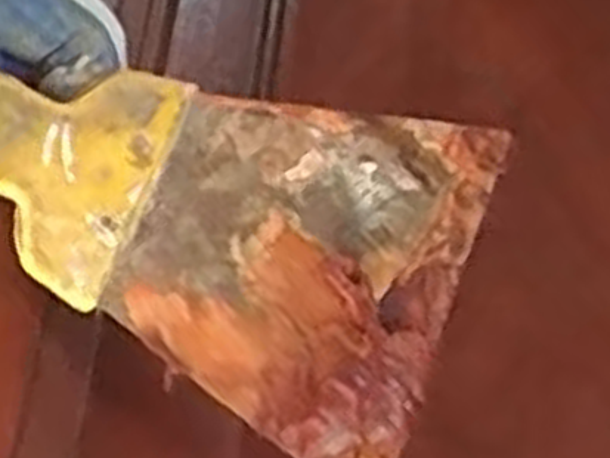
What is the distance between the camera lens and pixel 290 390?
0.272 m

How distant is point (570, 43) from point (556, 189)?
2.52 inches

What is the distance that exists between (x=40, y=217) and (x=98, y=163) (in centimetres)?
1.9

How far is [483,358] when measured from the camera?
1.050 ft

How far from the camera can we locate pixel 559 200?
35.0 centimetres

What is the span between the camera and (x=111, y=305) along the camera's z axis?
277 millimetres

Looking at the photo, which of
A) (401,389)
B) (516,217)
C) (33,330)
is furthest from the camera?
(516,217)

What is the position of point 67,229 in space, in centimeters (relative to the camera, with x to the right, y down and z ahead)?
(-5.8, 0.0, 28.0)

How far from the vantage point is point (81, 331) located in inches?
11.92

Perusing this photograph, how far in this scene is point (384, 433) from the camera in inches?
10.54

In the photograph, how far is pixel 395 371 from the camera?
27.0cm

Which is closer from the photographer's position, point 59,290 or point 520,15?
point 59,290

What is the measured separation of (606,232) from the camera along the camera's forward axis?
350 mm

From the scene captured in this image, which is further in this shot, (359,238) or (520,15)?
(520,15)

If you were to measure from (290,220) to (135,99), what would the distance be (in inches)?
1.97

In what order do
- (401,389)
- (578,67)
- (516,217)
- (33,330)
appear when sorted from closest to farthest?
(401,389), (33,330), (516,217), (578,67)

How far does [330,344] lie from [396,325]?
0.016 metres

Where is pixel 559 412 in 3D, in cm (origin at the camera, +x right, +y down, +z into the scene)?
(6.8, 4.9, 31.3)

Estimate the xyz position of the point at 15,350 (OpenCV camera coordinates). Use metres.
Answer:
(-0.073, 0.031, 0.294)

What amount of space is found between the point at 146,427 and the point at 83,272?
1.80 inches

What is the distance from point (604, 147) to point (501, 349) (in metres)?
0.084

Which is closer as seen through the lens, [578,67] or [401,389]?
[401,389]

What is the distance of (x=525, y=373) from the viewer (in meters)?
0.318
